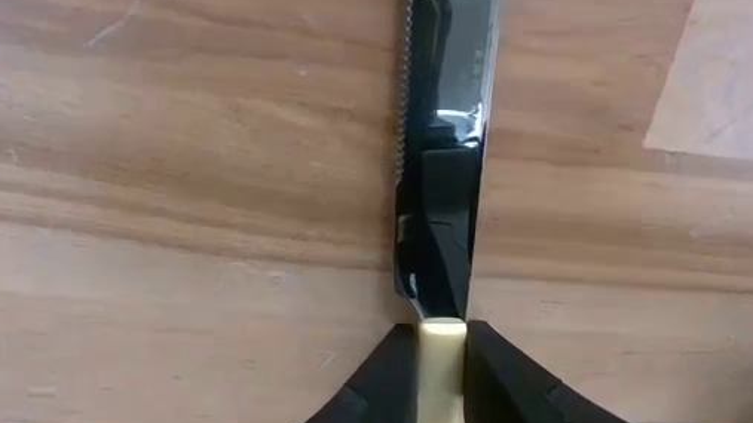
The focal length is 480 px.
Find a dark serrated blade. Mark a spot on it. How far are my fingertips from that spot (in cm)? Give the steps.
Where the fingertips would meet: pixel (434, 342), depth ~ 10.9 cm
Dark serrated blade: pixel (450, 37), depth ~ 8.2 cm
Ahead = object depth - fingertip depth = 8.2 - 10.9 = -2.7 cm
Right of the fingertips ~ 0.0 cm
Down from the fingertips ~ -5.7 cm
Distance = sqrt(ahead**2 + right**2 + down**2) = sqrt((-2.7)**2 + 0.0**2 + (-5.7)**2) = 6.3 cm
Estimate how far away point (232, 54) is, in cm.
8.3
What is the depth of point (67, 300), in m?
0.101
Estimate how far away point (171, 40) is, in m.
0.082
